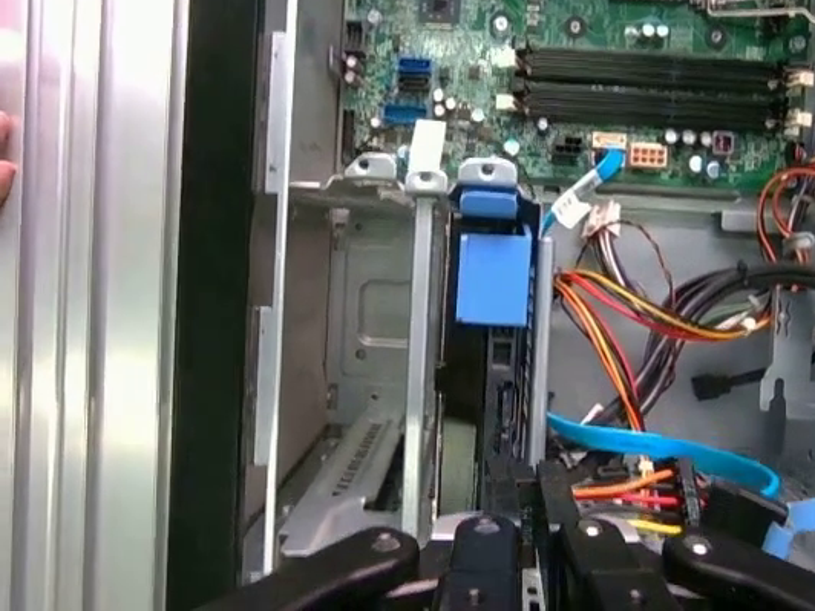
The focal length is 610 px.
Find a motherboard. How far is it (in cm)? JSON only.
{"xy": [526, 9], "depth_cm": 31.7}
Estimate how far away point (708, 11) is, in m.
0.32
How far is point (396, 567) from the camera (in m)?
0.10
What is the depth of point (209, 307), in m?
0.16
